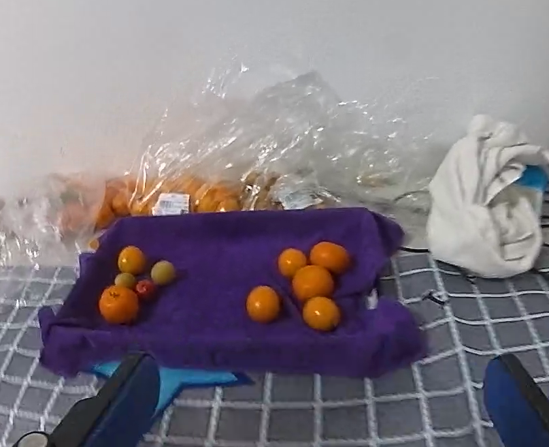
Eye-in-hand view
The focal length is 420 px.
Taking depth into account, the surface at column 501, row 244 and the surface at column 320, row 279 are 8 in apart.
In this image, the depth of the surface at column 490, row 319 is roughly 14 in.
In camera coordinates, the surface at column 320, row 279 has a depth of 16 in.
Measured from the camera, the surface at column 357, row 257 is 18 in away.
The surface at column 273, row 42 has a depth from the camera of 22 in.
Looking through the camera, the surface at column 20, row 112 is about 25 in away.
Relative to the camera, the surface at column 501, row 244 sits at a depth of 15 in.
